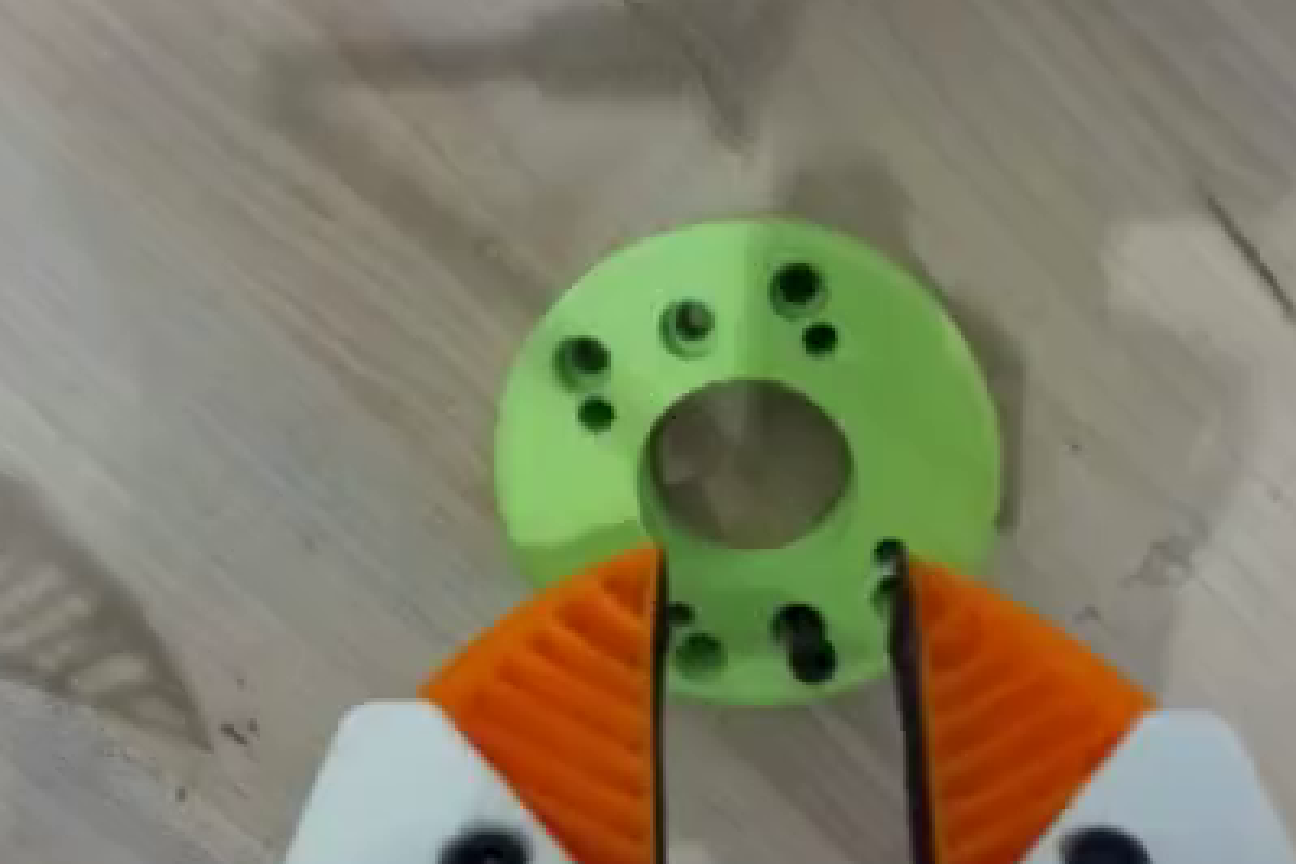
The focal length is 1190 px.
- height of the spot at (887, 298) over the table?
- 2.0 cm
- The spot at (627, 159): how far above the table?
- 0.0 cm
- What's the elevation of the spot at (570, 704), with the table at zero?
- 9.4 cm
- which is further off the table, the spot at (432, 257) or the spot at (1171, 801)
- the spot at (1171, 801)
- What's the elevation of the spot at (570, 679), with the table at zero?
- 8.9 cm
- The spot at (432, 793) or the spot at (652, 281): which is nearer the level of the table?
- the spot at (652, 281)
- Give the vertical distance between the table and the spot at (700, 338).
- 1.7 cm
